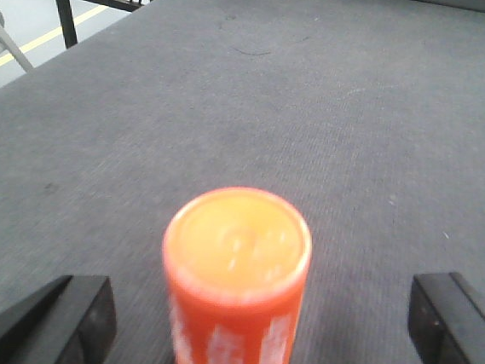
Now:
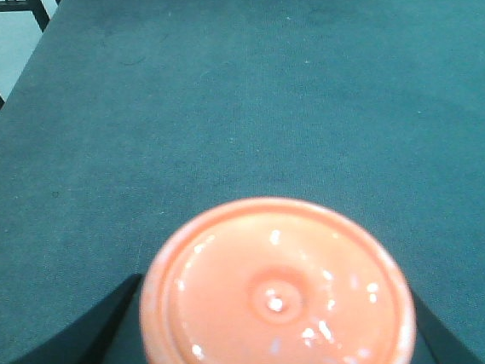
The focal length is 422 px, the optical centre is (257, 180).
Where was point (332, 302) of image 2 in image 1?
moved
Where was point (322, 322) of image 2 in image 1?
moved
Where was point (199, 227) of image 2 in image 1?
moved
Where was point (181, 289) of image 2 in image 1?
moved
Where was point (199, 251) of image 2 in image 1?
moved
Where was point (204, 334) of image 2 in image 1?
moved
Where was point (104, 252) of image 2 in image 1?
[23, 287]
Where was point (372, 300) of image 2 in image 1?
moved
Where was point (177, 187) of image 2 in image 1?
hidden
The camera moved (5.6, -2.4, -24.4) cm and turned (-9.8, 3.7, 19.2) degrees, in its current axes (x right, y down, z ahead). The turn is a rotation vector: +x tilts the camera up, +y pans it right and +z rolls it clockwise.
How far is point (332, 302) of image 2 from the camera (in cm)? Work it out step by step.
In image 1: it moved, so can't triangulate
Depth by eye ≈ 8.2 cm
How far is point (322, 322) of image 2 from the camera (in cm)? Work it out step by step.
In image 1: it moved, so can't triangulate
Depth by eye ≈ 7.9 cm
